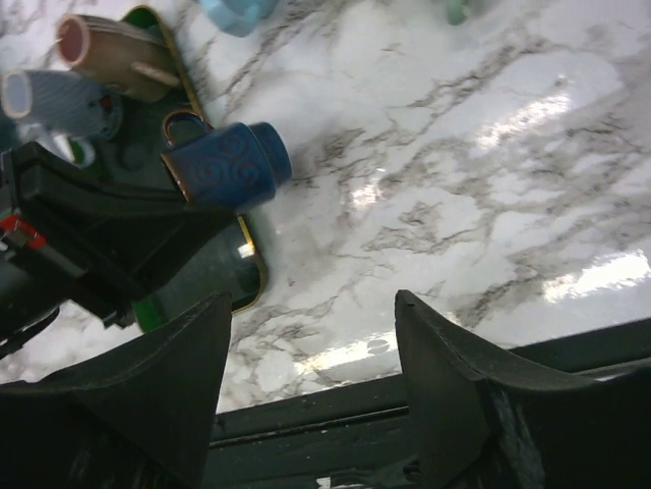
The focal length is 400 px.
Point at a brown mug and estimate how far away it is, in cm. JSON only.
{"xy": [127, 58], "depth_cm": 35.1}
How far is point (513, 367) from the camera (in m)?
0.076
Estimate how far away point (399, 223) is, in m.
0.335
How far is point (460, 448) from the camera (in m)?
0.075
